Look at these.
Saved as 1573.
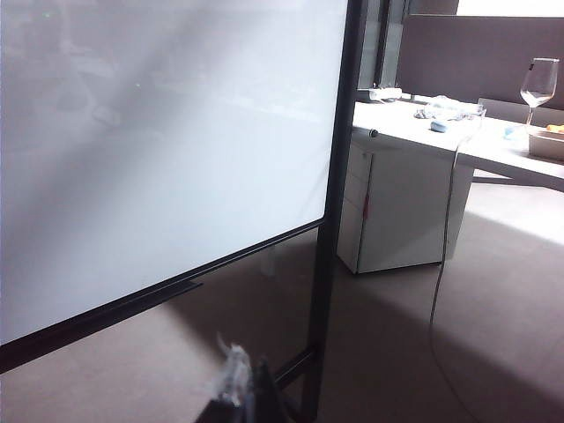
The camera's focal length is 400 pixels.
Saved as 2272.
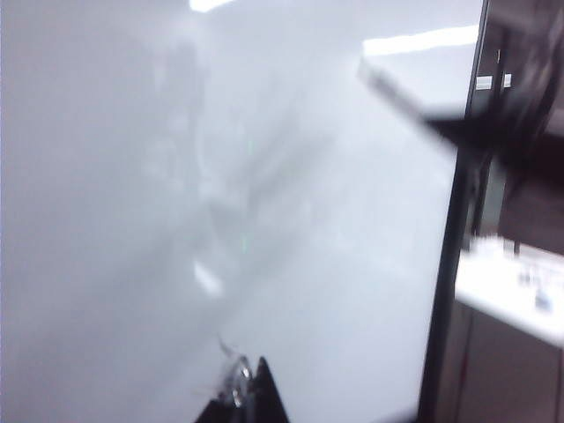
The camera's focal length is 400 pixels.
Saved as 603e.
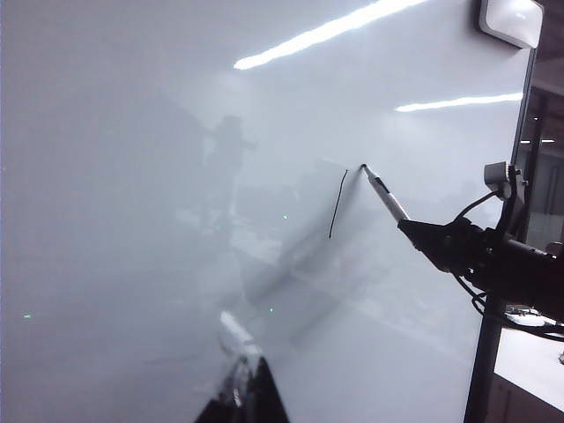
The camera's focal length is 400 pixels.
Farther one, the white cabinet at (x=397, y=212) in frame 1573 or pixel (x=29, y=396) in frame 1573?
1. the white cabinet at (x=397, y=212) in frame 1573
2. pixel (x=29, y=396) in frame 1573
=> 1
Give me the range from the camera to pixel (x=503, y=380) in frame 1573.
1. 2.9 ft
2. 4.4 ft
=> 2
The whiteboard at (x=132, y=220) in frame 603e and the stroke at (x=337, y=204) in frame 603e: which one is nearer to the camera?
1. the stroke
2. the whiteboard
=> 2
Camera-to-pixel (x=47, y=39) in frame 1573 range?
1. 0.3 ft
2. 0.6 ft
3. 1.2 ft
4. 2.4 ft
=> 3
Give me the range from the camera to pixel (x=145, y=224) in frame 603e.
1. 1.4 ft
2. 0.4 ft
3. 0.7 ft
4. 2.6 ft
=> 1
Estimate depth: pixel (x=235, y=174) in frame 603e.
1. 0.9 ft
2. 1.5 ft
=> 2
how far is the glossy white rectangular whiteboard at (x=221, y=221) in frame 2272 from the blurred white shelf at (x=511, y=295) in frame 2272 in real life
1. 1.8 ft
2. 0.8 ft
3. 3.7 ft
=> 3
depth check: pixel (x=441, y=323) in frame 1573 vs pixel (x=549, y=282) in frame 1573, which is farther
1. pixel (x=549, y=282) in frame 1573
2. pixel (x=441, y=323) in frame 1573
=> 1
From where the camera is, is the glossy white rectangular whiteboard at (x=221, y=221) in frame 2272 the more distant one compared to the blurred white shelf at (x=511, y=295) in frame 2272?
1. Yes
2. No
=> 2
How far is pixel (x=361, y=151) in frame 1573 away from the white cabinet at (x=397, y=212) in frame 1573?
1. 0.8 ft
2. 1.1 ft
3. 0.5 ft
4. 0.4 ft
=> 2
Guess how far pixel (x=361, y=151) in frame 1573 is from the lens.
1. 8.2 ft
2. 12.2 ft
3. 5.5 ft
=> 3
